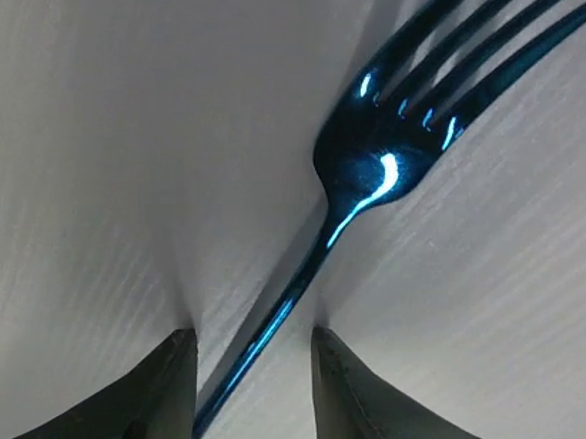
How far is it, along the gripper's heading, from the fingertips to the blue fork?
7 mm.

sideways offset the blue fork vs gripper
25 mm right.

